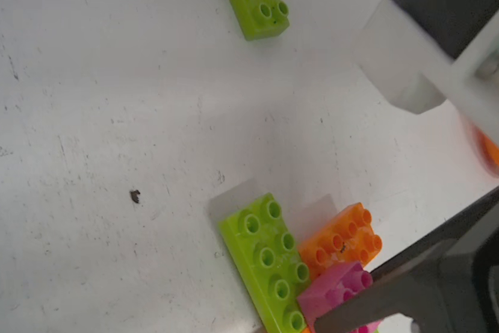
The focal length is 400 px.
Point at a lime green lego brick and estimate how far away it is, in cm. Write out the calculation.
Pixel: (258, 238)
Edges: (245, 208), (300, 331)
Size in the image = sqrt((300 - 245)^2 + (331 - 208)^2) = 135 px
Real size ≈ 6.3 cm
Distance = focal length * real size / size in the image = 400 * 6.3 / 135 = 18.7 cm
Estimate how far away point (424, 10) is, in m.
0.112
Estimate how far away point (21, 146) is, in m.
0.154
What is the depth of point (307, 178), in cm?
24.9
